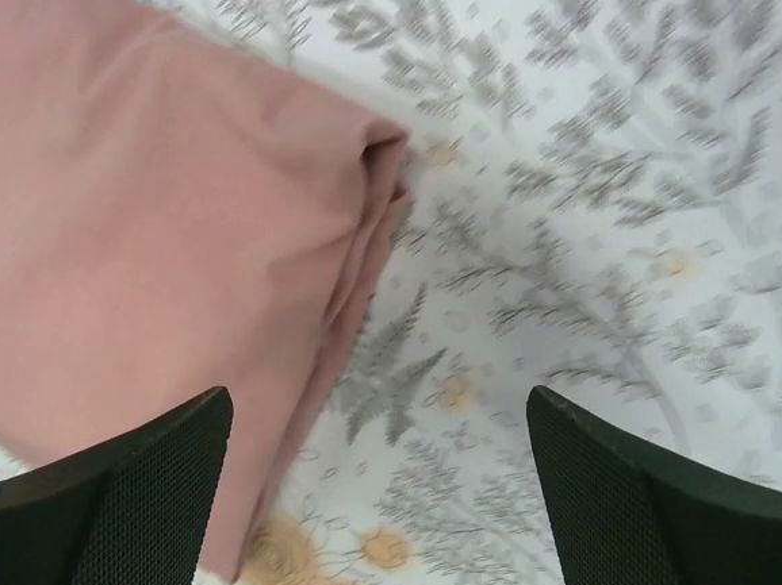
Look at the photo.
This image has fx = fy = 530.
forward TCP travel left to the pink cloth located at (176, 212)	0.094 metres
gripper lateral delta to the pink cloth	left: 0.083 metres
